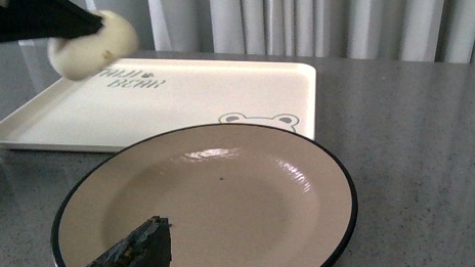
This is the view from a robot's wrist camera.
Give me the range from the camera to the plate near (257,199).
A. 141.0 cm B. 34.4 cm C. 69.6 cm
B

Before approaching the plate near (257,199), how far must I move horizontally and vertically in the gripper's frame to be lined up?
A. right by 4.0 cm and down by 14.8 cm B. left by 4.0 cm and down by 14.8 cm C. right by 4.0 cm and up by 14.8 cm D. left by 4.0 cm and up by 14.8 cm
B

